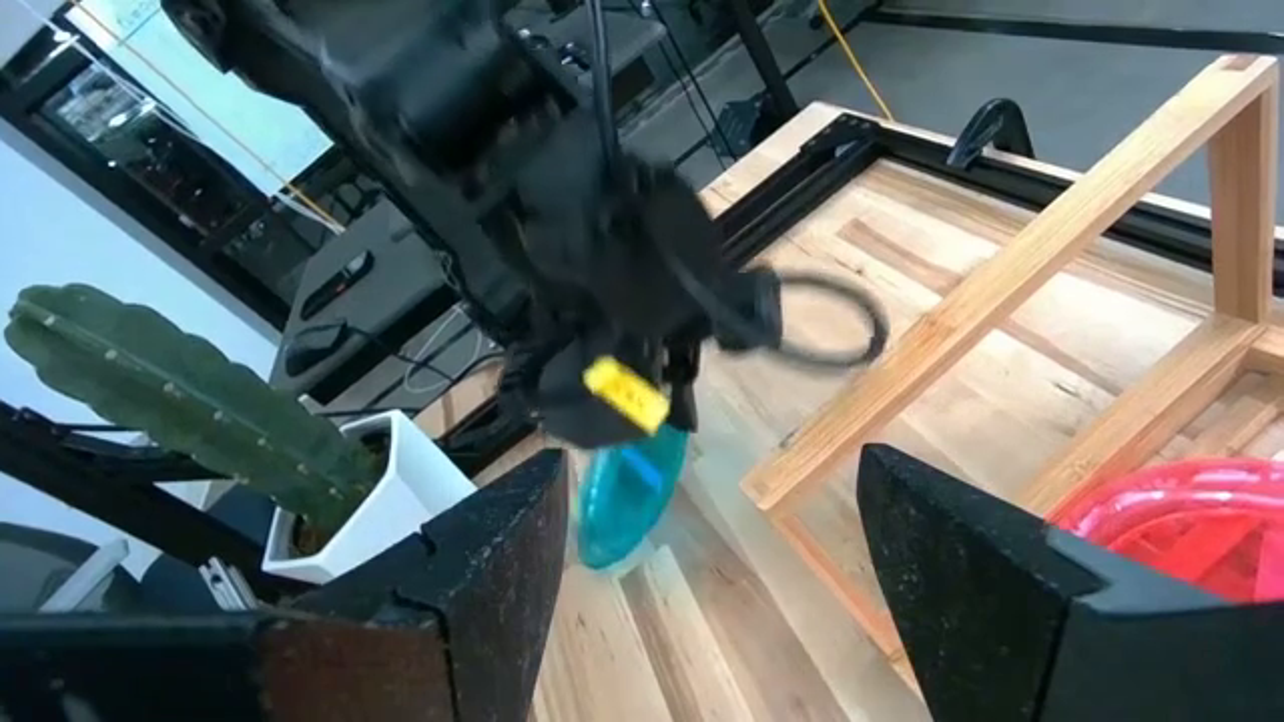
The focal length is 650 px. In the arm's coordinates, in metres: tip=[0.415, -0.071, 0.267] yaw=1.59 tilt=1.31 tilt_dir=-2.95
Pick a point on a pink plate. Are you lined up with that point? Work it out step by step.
Pink plate: pixel (1184, 510)
Going straight down, the gripper lands: below the image
Gap right in the image ≈ 0.116 m
Gap up in the image ≈ 0.119 m
Image right, in the arm's axes = (cos(yaw), sin(yaw)) = (cos(1.59), sin(1.59)) = (-0.019, 1.000)
Image up, in the arm's axes = (-sin(yaw), cos(yaw)) = (-1.000, -0.019)
Move = gap right · image right + gap up · image up = 0.116 · (-0.019, 1.000) + 0.119 · (-1.000, -0.019) = (-0.121, 0.114) m
Target = tip + move = (0.415, -0.071) + (-0.121, 0.114) = (0.294, 0.043) m
Length of the move = √((-0.121)² + 0.114²) = 0.166 m
Lined up (within 0.02 m)? 0.166 ≥ 0.02, so no
